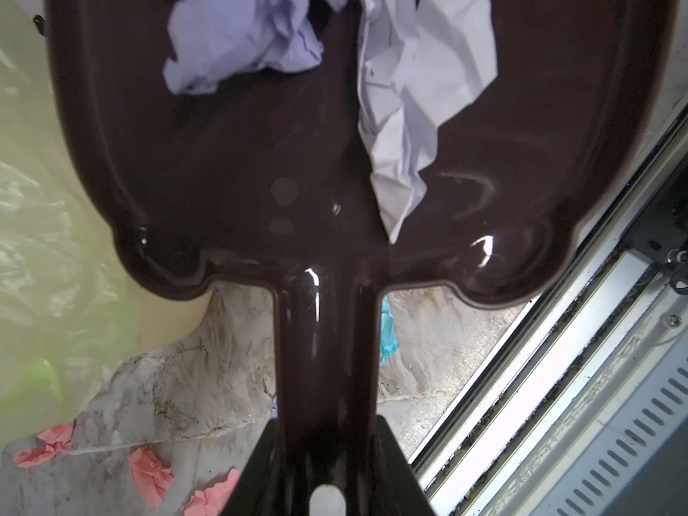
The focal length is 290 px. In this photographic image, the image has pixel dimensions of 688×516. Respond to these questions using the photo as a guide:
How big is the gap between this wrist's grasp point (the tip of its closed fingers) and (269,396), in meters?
0.252

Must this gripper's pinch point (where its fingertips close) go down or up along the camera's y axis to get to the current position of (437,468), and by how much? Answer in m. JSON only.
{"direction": "down", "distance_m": 0.139}

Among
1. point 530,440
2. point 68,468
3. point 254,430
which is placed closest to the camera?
point 530,440

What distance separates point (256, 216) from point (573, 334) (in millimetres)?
316

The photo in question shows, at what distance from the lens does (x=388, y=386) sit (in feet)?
0.978

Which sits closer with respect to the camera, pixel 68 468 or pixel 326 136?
pixel 326 136

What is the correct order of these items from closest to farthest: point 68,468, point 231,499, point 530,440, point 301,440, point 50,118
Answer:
point 231,499, point 301,440, point 50,118, point 530,440, point 68,468

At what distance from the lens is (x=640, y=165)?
0.285 m

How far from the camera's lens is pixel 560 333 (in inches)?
11.10

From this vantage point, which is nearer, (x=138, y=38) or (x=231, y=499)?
(x=231, y=499)

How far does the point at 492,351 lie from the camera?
288 millimetres

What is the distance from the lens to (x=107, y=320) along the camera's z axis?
12.8 centimetres

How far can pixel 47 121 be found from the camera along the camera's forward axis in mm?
126

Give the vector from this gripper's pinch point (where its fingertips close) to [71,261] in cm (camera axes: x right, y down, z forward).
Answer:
(-11.0, -5.4, 2.5)

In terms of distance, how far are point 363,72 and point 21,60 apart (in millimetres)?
157

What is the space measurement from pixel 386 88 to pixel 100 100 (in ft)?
0.255

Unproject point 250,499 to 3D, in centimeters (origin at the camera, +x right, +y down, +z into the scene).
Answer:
(-1.8, 4.4, 5.4)

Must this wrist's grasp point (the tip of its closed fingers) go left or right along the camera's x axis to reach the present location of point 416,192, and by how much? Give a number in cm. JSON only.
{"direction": "right", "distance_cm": 2.6}

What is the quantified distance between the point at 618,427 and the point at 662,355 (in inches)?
2.71

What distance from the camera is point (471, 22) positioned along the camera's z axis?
0.074 meters

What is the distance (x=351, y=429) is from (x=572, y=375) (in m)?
0.302

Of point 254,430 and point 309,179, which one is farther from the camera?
point 254,430

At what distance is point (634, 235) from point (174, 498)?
543mm

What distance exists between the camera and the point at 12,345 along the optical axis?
105mm

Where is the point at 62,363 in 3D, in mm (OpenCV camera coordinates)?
(-125, 44, 117)

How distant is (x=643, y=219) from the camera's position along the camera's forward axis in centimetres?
27.6

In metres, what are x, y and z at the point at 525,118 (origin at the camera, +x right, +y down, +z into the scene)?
(0.049, -0.035, 0.085)
